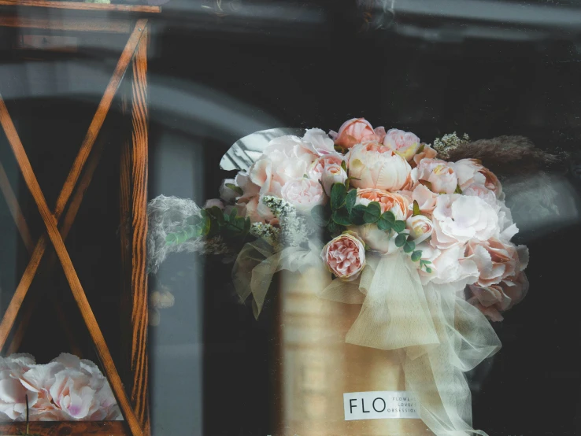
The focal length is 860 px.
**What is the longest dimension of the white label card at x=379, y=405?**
0.096 metres

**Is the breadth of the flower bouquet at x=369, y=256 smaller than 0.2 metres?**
no

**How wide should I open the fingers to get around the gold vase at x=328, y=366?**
0.164 metres

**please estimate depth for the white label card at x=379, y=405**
1.137 metres

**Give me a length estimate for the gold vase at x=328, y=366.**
0.239 metres

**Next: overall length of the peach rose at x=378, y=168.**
0.095 metres

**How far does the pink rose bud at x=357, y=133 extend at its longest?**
0.079 metres

